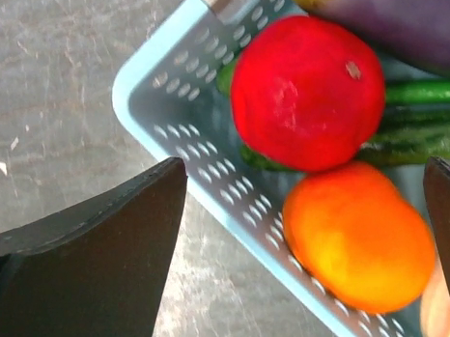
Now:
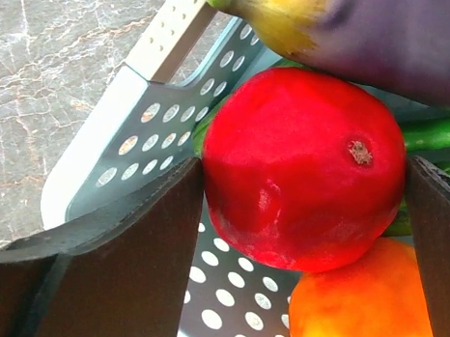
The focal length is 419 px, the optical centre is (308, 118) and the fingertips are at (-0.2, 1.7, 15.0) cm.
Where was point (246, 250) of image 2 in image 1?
[263, 137]
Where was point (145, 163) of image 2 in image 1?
[183, 83]
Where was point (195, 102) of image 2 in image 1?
[228, 43]
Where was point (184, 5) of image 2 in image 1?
out of view
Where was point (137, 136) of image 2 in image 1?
[188, 53]
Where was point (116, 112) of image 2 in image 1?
[181, 27]
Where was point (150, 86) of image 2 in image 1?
[208, 12]
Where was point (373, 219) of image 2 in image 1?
[359, 121]
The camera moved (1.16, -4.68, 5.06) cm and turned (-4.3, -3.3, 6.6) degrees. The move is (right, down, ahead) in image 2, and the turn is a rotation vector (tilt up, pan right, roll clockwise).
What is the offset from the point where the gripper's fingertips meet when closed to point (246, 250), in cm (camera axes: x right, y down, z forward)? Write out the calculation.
In image 1: (263, 137)
Lens distortion: small
Corrected for the turn = (263, 137) rotated by (4.3, 3.3, -6.6) degrees = (288, 109)
Disparity in y = 109 − 250 = -141 px
Pixels from centre = 109 − 118 = -9 px
Depth = (focal length × move down − pixels from centre × move ahead) ÷ disparity = (419 × (-4.68) − (-9) × 5.06) ÷ (-141) = (-1960.92 − (-45.54)) ÷ (-141) = -1915.38 ÷ (-141) = 13.6 cm
Right of the camera = (x − centre x) × depth ÷ focal length = (246 − 308) × 13.6 ÷ 419 = -2.0 cm
Down from the camera = (y − centre y) × depth ÷ focal length = (250 − 118) × 13.6 ÷ 419 = 4.3 cm
Offset = (right, down, depth) − fingertips = (-2.0, 4.3, 13.6) − (-0.2, 1.7, 15.0) = (-1.8, 2.6, -1.4) cm
Between the fingers? maybe
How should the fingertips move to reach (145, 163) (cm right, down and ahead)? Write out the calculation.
In image 1: (183, 83)
Lens distortion: small
Corrected for the turn = (183, 83) rotated by (4.3, 3.3, -6.6) degrees = (203, 65)
Disparity in y = 65 − 163 = -98 px
Pixels from centre = 65 − 118 = -53 px
Depth = (focal length × move down − pixels from centre × move ahead) ÷ disparity = (419 × (-4.68) − (-53) × 5.06) ÷ (-98) = (-1960.92 − (-268.18)) ÷ (-98) = -1692.74 ÷ (-98) = 17.3 cm
Right of the camera = (x − centre x) × depth ÷ focal length = (145 − 308) × 17.3 ÷ 419 = -6.7 cm
Down from the camera = (y − centre y) × depth ÷ focal length = (163 − 118) × 17.3 ÷ 419 = 1.9 cm
Offset = (right, down, depth) − fingertips = (-6.7, 1.9, 17.3) − (-0.2, 1.7, 15.0) = (-6.5, 0.2, 2.3) cm
Between the fingers? no
